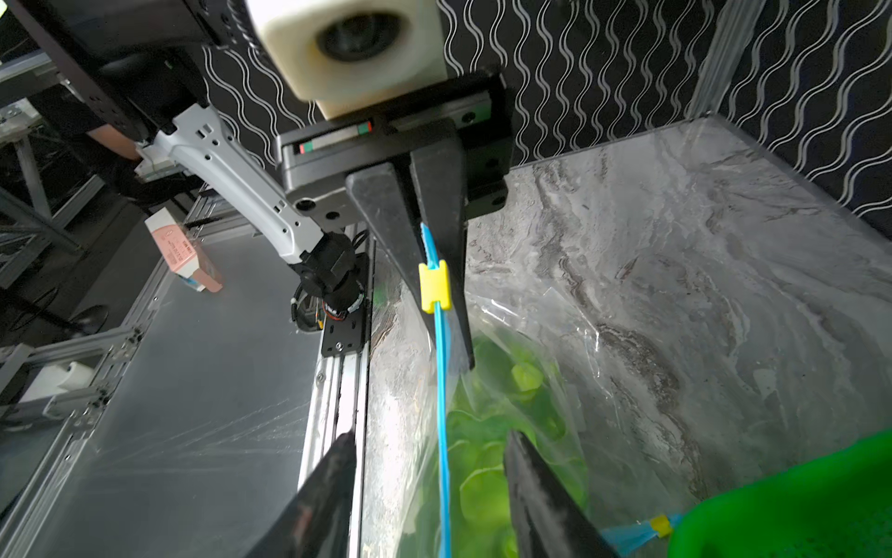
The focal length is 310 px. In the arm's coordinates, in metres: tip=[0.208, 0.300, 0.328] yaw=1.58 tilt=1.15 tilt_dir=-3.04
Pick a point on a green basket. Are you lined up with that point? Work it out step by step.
Green basket: at (785, 504)
Where the gripper would land, going straight down: (492, 517)
Error right in the picture ≈ 0.230 m
Error up in the picture ≈ 0.003 m
Picture right, in the arm's axes = (cos(yaw), sin(yaw)) = (cos(1.58), sin(1.58)) = (-0.009, 1.000)
Picture up, in the arm's axes = (-sin(yaw), cos(yaw)) = (-1.000, -0.009)
Move = error right × picture right + error up × picture up = 0.230 × (-0.009, 1.000) + 0.003 × (-1.000, -0.009) = (-0.005, 0.230) m
Target = tip + move = (0.208, 0.300) + (-0.005, 0.230) = (0.203, 0.530) m
Length of the move = √((-0.005)² + 0.230²) = 0.230 m
Lined up (within 0.02 m)? 0.230 ≥ 0.02, so no
